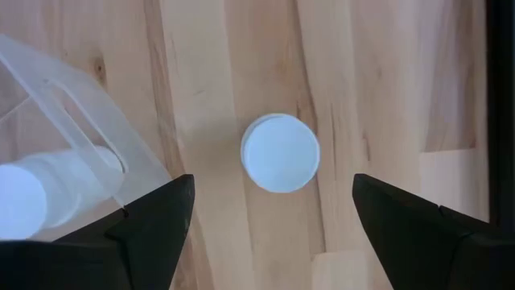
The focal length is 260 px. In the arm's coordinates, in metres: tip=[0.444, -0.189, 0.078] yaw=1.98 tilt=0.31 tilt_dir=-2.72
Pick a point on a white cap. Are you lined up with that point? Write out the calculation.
White cap: at (279, 143)
Going straight down, the gripper lands at: (277, 180)
Gap right in the image ≈ 0.001 m
Gap up in the image ≈ 0.018 m
Image right, in the arm's axes = (cos(yaw), sin(yaw)) = (cos(1.98), sin(1.98)) = (-0.398, 0.917)
Image up, in the arm's axes = (-sin(yaw), cos(yaw)) = (-0.917, -0.398)
Move = gap right × image right + gap up × image up = 0.001 × (-0.398, 0.917) + 0.018 × (-0.917, -0.398) = (-0.017, -0.006) m
Target = tip + move = (0.444, -0.189) + (-0.017, -0.006) = (0.427, -0.195) m
Length of the move = √((-0.017)² + (-0.006)²) = 0.018 m
Lined up (within 0.02 m)? 0.018 < 0.02, so yes
